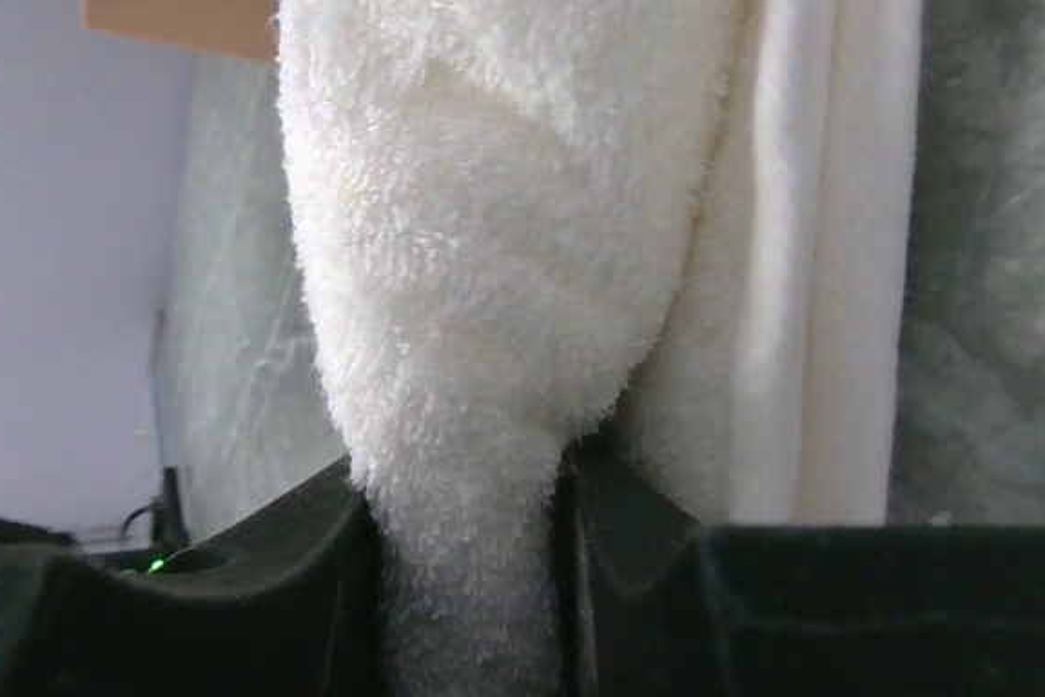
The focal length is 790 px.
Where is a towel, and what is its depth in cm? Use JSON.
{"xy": [577, 97], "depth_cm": 9.5}
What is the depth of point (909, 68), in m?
0.097
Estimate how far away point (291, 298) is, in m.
0.361
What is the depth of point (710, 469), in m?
0.101
